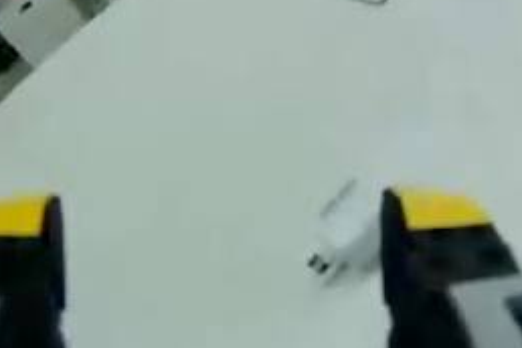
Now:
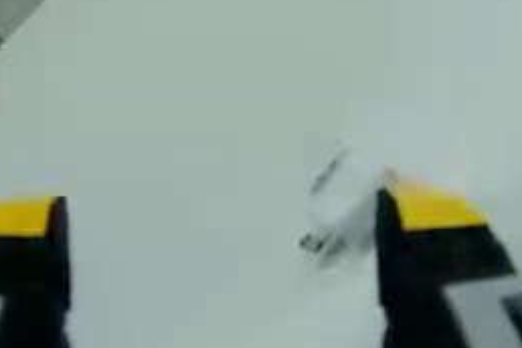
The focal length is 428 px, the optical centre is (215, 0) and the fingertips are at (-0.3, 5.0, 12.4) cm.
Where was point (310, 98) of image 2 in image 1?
[327, 133]
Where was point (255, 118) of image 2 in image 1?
[274, 150]
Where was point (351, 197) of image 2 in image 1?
[358, 224]
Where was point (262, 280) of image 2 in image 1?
[268, 296]
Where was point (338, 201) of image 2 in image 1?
[346, 226]
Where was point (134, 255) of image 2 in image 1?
[143, 269]
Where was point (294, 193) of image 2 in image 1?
[302, 215]
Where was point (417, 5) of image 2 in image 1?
[434, 52]
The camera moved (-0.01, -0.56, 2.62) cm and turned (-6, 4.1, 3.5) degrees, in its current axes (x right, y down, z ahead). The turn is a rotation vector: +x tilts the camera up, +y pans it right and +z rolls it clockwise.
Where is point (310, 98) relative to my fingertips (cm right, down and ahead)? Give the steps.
Same point in image 1: (327, 133)
Lens distortion: too large to triangulate
Depth by eye ≈ 30.4 cm
Right of the camera ≈ 7.0 cm
Down from the camera ≈ 7.2 cm
From the fingertips = (right, down, depth) − fingertips = (7.0, 7.2, 30.4) − (-0.3, 5.0, 12.4) = (7.3, 2.2, 18.0) cm
Between the fingers? no
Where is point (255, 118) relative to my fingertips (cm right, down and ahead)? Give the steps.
Same point in image 1: (274, 150)
Lens distortion: too large to triangulate
Depth by eye ≈ 32.1 cm
Right of the camera ≈ 3.1 cm
Down from the camera ≈ 9.1 cm
From the fingertips = (right, down, depth) − fingertips = (3.1, 9.1, 32.1) − (-0.3, 5.0, 12.4) = (3.4, 4.1, 19.7) cm
Between the fingers? no
